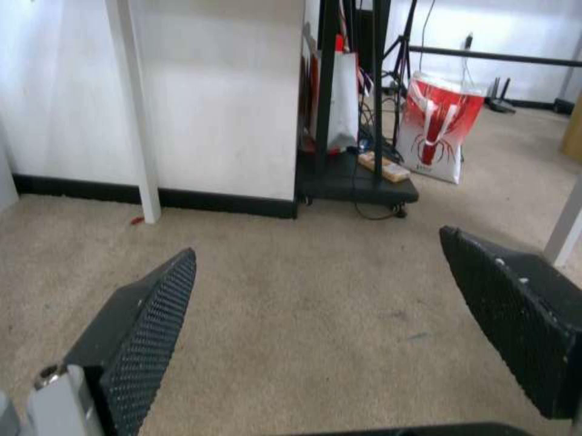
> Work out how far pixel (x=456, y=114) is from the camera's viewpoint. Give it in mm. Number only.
1156
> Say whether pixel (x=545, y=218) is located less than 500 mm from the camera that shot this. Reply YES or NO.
NO
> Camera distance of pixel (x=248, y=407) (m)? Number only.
0.487
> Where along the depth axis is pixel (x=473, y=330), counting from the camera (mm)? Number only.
645
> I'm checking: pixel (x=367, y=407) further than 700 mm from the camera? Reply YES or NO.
NO
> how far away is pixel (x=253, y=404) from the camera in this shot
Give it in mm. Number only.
491
